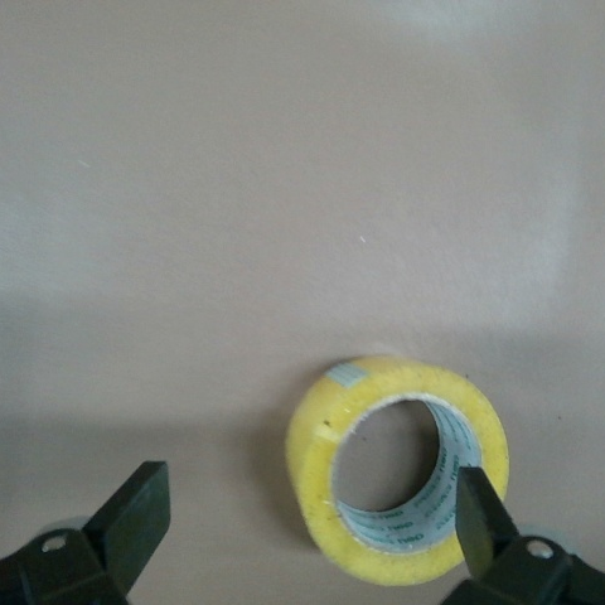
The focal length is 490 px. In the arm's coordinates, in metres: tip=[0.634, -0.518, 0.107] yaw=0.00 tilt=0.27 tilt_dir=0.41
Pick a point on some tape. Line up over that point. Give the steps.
Tape: at (406, 545)
Going straight down, the gripper lands at: (276, 425)
Gap right in the image ≈ 0.059 m
Gap up in the image ≈ -0.055 m
Image right, in the arm's axes = (cos(yaw), sin(yaw)) = (cos(0.00), sin(0.00)) = (1.000, 0.000)
Image up, in the arm's axes = (-sin(yaw), cos(yaw)) = (0.000, 1.000)
Move = gap right · image right + gap up · image up = 0.059 · (1.000, 0.000) + (-0.055) · (0.000, 1.000) = (0.059, -0.055) m
Target = tip + move = (0.634, -0.518) + (0.059, -0.055) = (0.693, -0.573) m
Length of the move = √(0.059² + (-0.055)²) = 0.081 m
Lined up already (within 0.02 m)? 0.081 ≥ 0.02, so no
